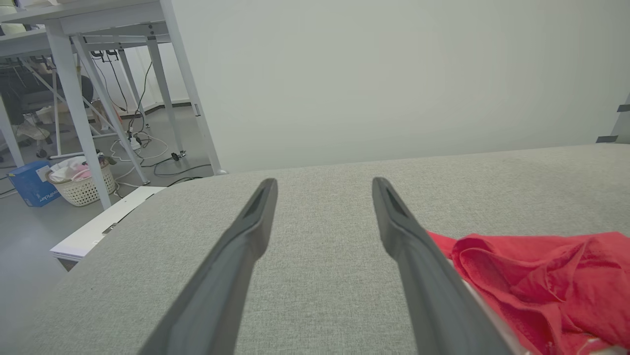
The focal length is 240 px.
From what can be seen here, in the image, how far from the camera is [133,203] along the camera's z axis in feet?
2.600

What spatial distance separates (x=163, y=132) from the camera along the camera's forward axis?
6.894 ft

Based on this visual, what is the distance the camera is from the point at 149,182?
1315 mm

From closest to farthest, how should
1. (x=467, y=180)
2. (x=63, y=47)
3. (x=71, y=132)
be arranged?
1. (x=467, y=180)
2. (x=63, y=47)
3. (x=71, y=132)

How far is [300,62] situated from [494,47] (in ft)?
1.539

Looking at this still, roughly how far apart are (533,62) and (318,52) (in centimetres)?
53.2

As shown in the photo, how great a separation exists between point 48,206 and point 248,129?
1359 millimetres

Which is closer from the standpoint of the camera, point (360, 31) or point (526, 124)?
point (360, 31)

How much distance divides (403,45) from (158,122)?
8.572ft

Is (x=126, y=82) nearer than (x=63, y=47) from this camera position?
No

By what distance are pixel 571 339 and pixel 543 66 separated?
68.1cm

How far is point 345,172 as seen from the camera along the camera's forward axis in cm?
44.2

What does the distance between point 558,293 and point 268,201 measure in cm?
22.5

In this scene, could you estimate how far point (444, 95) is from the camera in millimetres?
622

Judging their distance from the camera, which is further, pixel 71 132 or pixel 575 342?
pixel 71 132

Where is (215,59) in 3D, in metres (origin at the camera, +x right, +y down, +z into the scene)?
(-0.256, -0.280, 0.612)

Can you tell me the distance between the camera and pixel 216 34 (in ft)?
1.913

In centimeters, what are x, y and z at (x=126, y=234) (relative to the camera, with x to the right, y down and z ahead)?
(-29.3, 10.2, 36.2)

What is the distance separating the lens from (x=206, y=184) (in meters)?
0.471

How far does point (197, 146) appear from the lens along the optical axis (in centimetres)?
172.4

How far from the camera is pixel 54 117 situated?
6.137 ft

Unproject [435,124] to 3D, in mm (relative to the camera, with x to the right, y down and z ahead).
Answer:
(331, -120, 661)

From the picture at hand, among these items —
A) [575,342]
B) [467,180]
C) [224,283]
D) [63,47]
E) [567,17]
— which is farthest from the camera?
[63,47]
